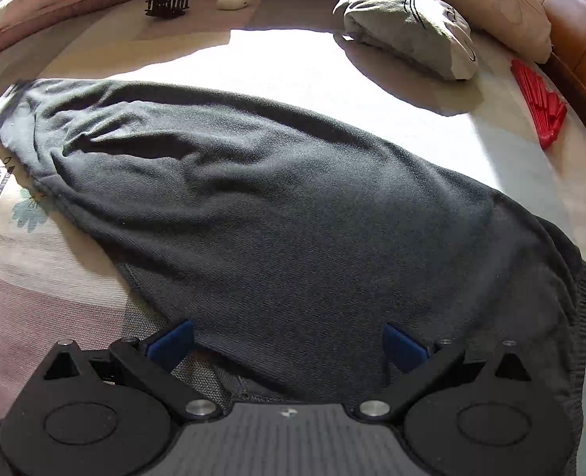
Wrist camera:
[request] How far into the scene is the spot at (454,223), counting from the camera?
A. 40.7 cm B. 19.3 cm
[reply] B
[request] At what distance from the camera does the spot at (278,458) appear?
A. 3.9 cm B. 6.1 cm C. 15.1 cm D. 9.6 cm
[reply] A
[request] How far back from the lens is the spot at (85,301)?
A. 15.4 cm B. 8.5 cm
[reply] A
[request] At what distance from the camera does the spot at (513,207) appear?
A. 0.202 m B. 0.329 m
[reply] A
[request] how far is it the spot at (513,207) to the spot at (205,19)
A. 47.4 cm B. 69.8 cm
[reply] A
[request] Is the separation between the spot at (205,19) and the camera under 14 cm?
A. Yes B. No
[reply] B
